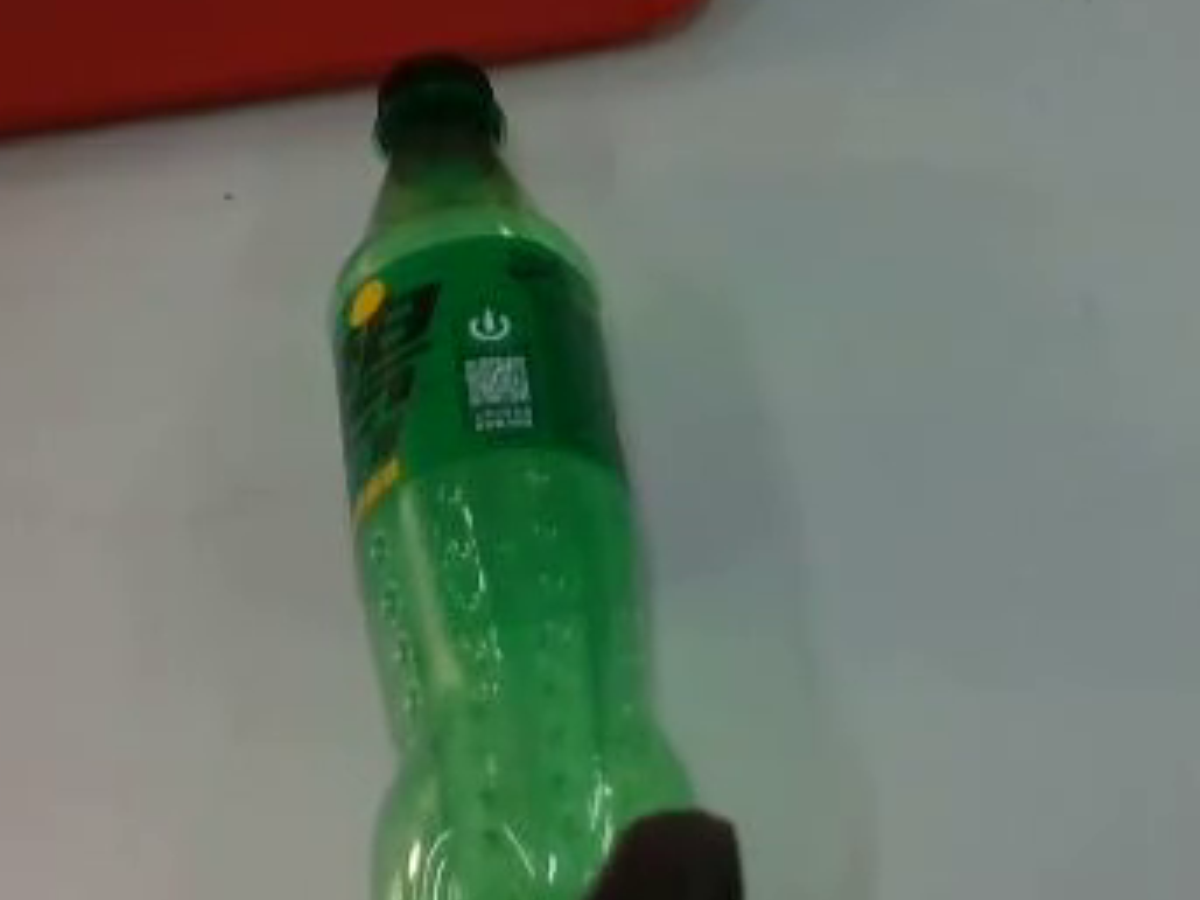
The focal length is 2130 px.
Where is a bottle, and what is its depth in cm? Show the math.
Position in the image: (470, 362)
Opposite edges: (359, 553), (632, 532)
Size in pixels = sqrt((632 - 359)^2 + (553 - 532)^2) = 274 px
Real size ≈ 5.4 cm
Distance from the camera = focal length * real size / size in pixels = 2130 * 5.4 / 274 = 42.0 cm
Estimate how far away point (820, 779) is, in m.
0.440
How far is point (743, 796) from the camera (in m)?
0.438
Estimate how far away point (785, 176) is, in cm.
55.1
